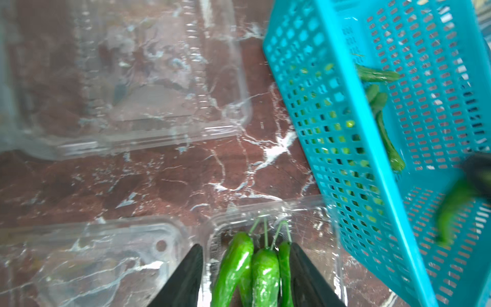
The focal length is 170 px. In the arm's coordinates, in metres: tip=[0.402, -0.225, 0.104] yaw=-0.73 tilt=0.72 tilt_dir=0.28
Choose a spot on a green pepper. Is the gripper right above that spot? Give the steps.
Green pepper: at (236, 261)
Going straight down, the gripper lands at: (208, 216)
Error right in the image ≈ 0.020 m
Error up in the image ≈ -0.034 m
Image right, in the arm's axes = (cos(yaw), sin(yaw)) = (cos(-0.73), sin(-0.73)) = (0.745, -0.667)
Image up, in the arm's axes = (-sin(yaw), cos(yaw)) = (0.667, 0.745)
Move = error right × image right + error up × image up = 0.020 × (0.745, -0.667) + (-0.034) × (0.667, 0.745) = (-0.008, -0.039) m
Goal = tip + move = (0.402, -0.225) + (-0.008, -0.039) = (0.394, -0.264) m
Distance to move = √((-0.008)² + (-0.039)²) = 0.040 m
Lined up (within 0.02 m)? 0.040 ≥ 0.02, so no
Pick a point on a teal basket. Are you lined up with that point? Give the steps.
Teal basket: at (420, 39)
Going straight down, the gripper lands at: (208, 216)
Error right in the image ≈ 0.278 m
Error up in the image ≈ 0.218 m
Image right, in the arm's axes = (cos(yaw), sin(yaw)) = (cos(-0.73), sin(-0.73)) = (0.745, -0.667)
Image up, in the arm's axes = (-sin(yaw), cos(yaw)) = (0.667, 0.745)
Move = error right × image right + error up × image up = 0.278 × (0.745, -0.667) + 0.218 × (0.667, 0.745) = (0.353, -0.023) m
Goal = tip + move = (0.402, -0.225) + (0.353, -0.023) = (0.755, -0.248) m
Distance to move = √(0.353² + (-0.023)²) = 0.354 m
Lined up (within 0.02 m)? 0.354 ≥ 0.02, so no
